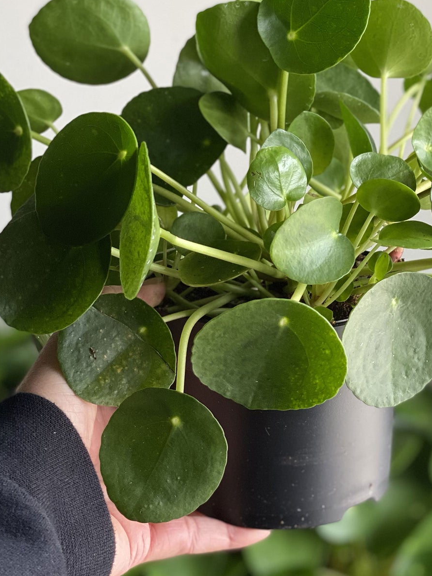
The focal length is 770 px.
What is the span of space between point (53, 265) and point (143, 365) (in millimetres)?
91

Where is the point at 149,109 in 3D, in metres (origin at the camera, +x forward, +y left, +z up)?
(0.57, 0.05, 0.13)

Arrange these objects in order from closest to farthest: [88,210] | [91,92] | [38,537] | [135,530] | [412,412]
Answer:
[88,210]
[38,537]
[135,530]
[91,92]
[412,412]

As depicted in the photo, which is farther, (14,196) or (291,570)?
(291,570)

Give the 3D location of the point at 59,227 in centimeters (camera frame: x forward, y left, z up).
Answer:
(44, 9, 3)

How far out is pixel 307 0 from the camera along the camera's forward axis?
0.47 m

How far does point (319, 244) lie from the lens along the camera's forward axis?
45 cm

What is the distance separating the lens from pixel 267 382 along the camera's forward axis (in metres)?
0.46

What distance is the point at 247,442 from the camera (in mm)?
550

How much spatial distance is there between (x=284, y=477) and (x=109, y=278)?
19cm

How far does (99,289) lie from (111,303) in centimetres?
7

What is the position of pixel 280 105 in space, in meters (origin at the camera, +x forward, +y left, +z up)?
(0.54, -0.05, 0.13)

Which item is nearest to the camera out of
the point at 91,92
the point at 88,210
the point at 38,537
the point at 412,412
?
the point at 88,210

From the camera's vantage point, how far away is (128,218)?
420 mm

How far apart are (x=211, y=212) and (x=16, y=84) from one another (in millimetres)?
547

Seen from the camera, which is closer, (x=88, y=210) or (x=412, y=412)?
(x=88, y=210)

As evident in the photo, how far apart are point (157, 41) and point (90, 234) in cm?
82

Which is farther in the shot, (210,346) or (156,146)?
(156,146)

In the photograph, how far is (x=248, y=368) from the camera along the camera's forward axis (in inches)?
18.0

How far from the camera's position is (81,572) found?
57 cm

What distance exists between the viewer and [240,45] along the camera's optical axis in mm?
520

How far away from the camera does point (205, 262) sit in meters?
0.50

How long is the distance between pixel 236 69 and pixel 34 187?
16 cm
